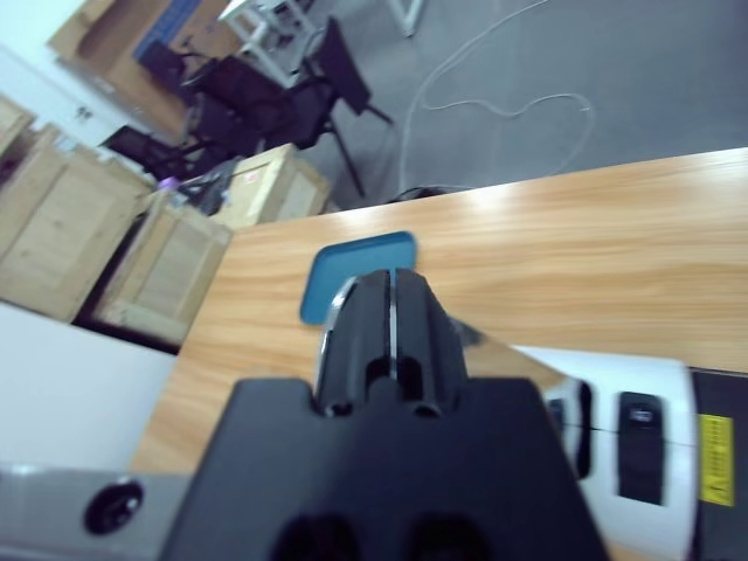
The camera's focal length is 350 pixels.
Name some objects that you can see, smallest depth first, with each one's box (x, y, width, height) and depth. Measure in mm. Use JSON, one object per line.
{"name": "blue tray", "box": [300, 231, 116, 94], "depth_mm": 678}
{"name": "wooden crate", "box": [0, 126, 143, 195], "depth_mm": 935}
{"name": "wooden crate", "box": [92, 192, 139, 153], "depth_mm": 1064}
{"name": "wooden crate", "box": [212, 144, 118, 85], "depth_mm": 1358}
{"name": "black chair", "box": [139, 41, 122, 118], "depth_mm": 1574}
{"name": "black chair", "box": [186, 18, 207, 178], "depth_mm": 1673}
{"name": "black chair", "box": [103, 125, 127, 56], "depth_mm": 2304}

